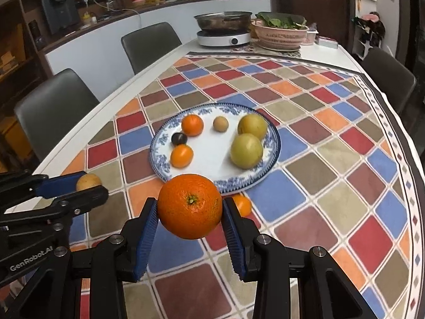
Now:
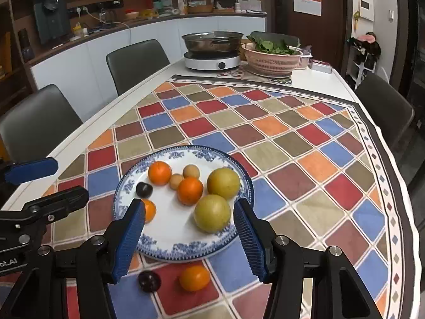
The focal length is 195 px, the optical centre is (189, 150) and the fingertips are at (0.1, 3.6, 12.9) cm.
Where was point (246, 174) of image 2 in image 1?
[270, 122]
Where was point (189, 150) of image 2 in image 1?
[216, 106]
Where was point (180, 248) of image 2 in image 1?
[220, 184]
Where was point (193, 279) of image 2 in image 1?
[236, 208]
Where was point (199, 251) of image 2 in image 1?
[239, 184]
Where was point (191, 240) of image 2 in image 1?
[230, 176]
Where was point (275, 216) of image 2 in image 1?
[300, 157]
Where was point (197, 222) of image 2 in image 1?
[233, 159]
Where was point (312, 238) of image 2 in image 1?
[335, 175]
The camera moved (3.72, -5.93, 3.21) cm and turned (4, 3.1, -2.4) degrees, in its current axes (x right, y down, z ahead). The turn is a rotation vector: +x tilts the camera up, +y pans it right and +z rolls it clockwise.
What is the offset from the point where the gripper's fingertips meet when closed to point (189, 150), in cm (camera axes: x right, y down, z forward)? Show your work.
Same point in image 1: (216, 106)
Lens distortion: small
Without the rotation = (216, 106) rotated by (-4, -3.1, 2.4) degrees = (207, 121)
Shift in y = 121 - 150 = -29 px
Pixels from centre = 121 - 150 = -29 px
Depth = (focal length * move down - pixels from centre * move ahead) / shift = (195 * (-5.93) - (-29) * 3.21) / (-29) = (-1156.35 - (-93.09)) / (-29) = -1063.26 / (-29) = 36.7 cm
Right of the camera = (x - centre x) * depth / focal length = (189 - 189) * 36.7 / 195 = 0.0 cm
Down from the camera = (y - centre y) * depth / focal length = (150 - 150) * 36.7 / 195 = 0.0 cm
From the fingertips = (right, down, depth) - fingertips = (0.0, 0.0, 36.7) - (0.1, 3.6, 12.9) = (-0.1, -3.6, 23.8) cm
Would the fingertips close on that exact spot? no
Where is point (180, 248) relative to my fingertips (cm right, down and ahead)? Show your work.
Same point in image 1: (220, 184)
Lens distortion: too large to triangulate
Estimated depth: about 22.3 cm
Right of the camera: about -1.2 cm
Down from the camera: about 12.4 cm
From the fingertips = (right, down, depth) - fingertips = (-1.2, 12.4, 22.3) - (0.1, 3.6, 12.9) = (-1.3, 8.8, 9.4) cm
Would the fingertips close on that exact spot? no
